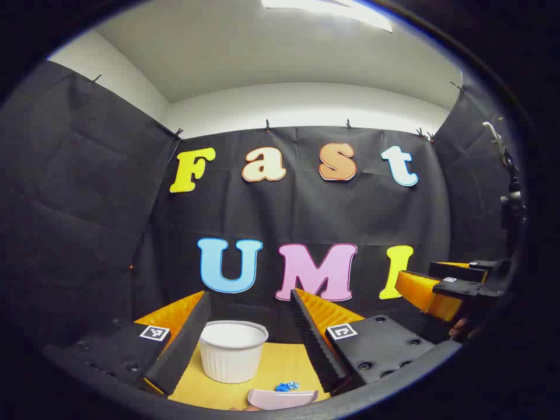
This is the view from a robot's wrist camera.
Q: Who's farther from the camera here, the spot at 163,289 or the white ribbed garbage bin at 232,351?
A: spot at 163,289
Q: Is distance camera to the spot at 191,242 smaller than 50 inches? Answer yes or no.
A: Yes.
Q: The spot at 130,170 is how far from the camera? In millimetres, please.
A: 662
